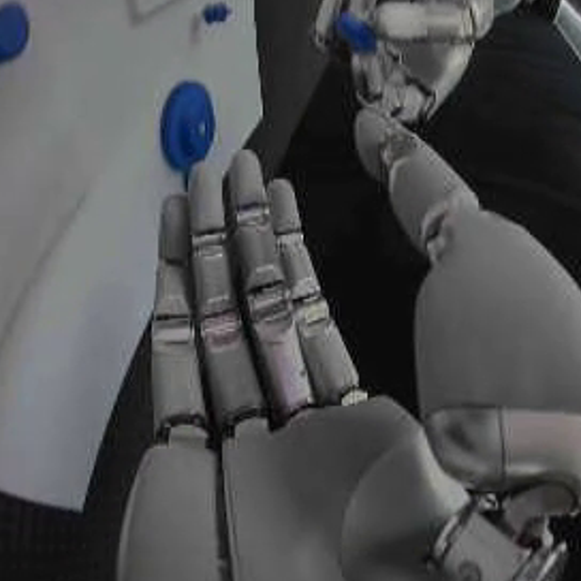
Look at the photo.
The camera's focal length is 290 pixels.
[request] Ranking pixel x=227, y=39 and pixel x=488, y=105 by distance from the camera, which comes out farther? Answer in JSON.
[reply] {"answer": "pixel x=488, y=105"}
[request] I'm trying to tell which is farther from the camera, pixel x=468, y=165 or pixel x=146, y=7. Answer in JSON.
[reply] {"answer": "pixel x=468, y=165"}
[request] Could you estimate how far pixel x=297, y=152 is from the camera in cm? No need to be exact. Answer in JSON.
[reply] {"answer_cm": 97}
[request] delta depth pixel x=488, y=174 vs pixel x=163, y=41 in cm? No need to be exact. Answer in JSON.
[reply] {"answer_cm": 68}
